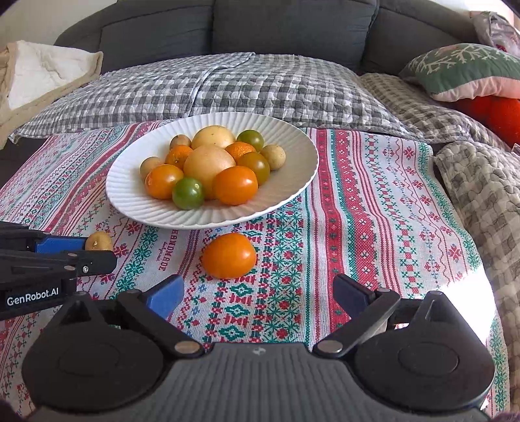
- how wide the orange tomato at 230,257 is?
- I'd say 0.04 m.
- Pick the farther one: the white ribbed plate at 125,188 or the orange tomato at 230,257.
- The white ribbed plate.
- what's the real distance the orange tomato at 230,257 to the white ribbed plate at 125,188
- About 0.13 m.
